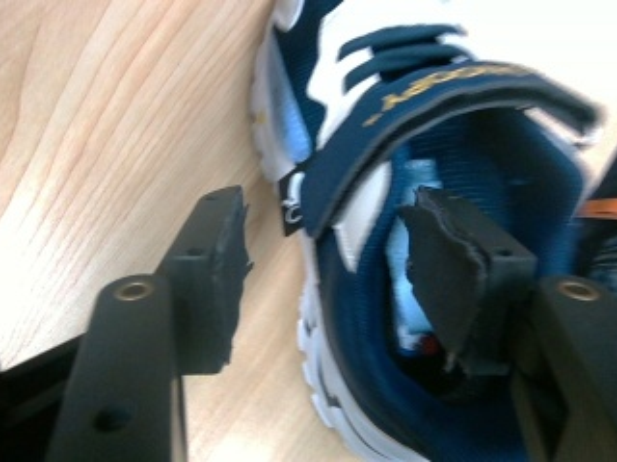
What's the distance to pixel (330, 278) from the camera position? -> 12 centimeters.
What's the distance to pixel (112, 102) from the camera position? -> 19 centimeters.
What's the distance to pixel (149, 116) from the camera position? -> 19 centimeters.
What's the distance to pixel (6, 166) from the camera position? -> 18 centimeters.
